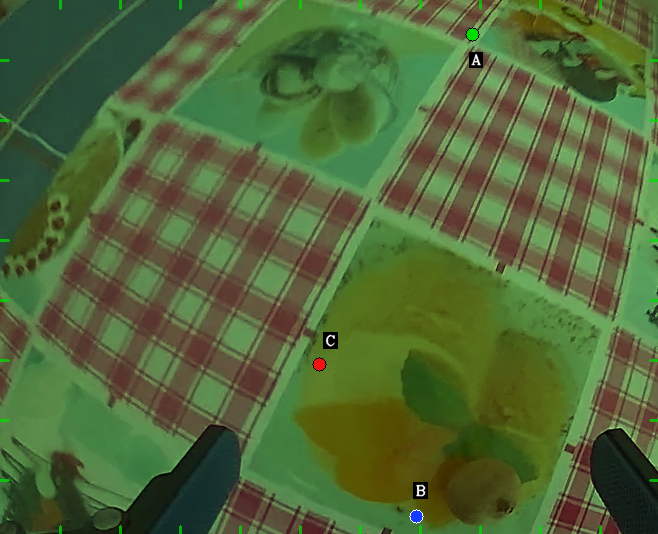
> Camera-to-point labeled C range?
Around 6 inches.
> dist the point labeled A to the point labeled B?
Around 10 inches.
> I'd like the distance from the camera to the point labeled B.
Around 5 inches.
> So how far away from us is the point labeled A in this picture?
Around 9 inches.
